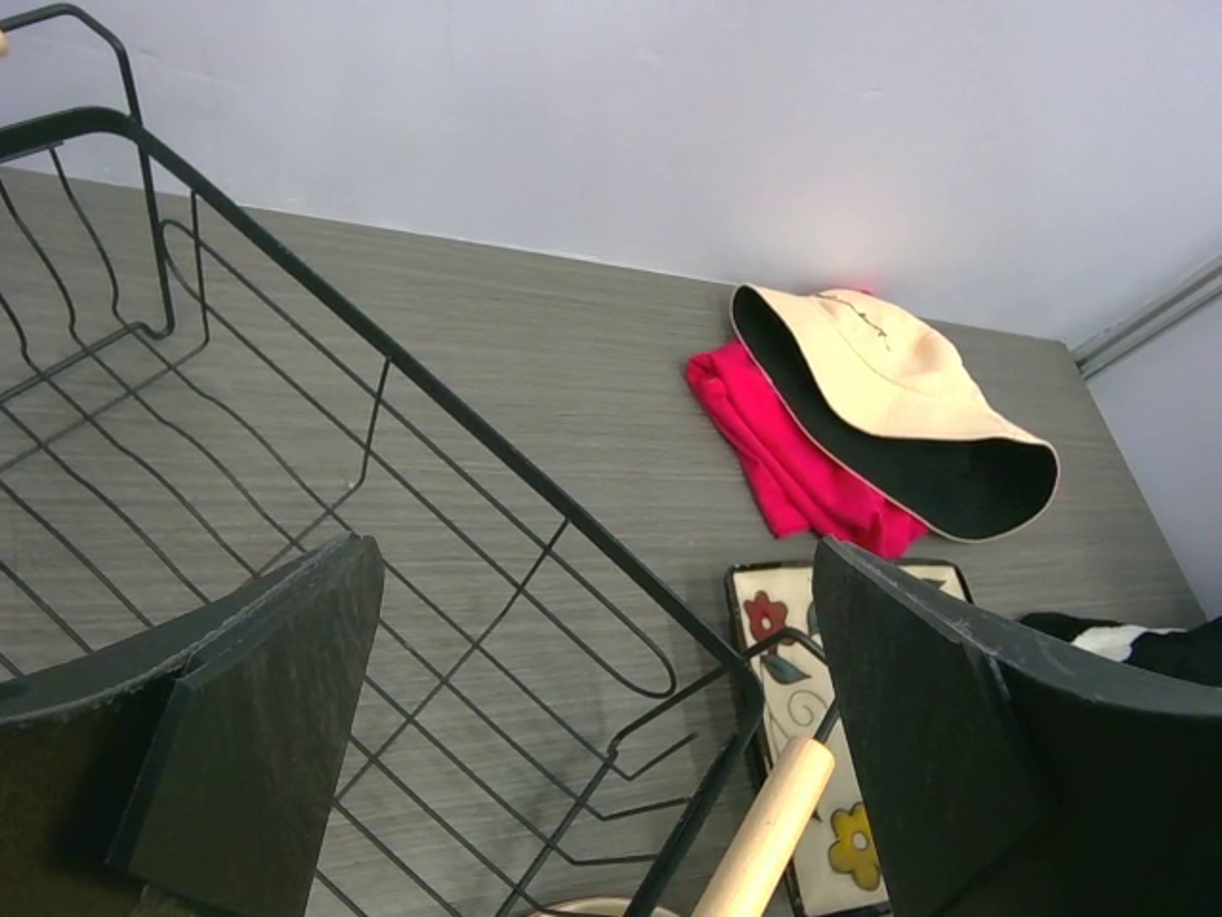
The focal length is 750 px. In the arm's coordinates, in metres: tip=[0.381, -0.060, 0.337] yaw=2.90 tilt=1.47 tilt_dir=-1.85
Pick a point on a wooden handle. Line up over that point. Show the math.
Wooden handle: pixel (739, 889)
Where the gripper would land: (389, 803)
Gap right in the picture: about 0.090 m
Gap up in the picture: about -0.050 m
Picture right, in the arm's axes = (cos(yaw), sin(yaw)) = (cos(2.90), sin(2.90)) = (-0.971, 0.239)
Picture up, in the arm's axes = (-sin(yaw), cos(yaw)) = (-0.239, -0.971)
Move = gap right * picture right + gap up * picture up = 0.090 * (-0.971, 0.239) + (-0.050) * (-0.239, -0.971) = (-0.075, 0.070) m
Goal = tip + move = (0.381, -0.060) + (-0.075, 0.070) = (0.306, 0.010) m
Length of the move = sqrt((-0.075)^2 + 0.070^2) = 0.103 m
Lined up before moving (within 0.02 m)? 0.103 >= 0.02, so no
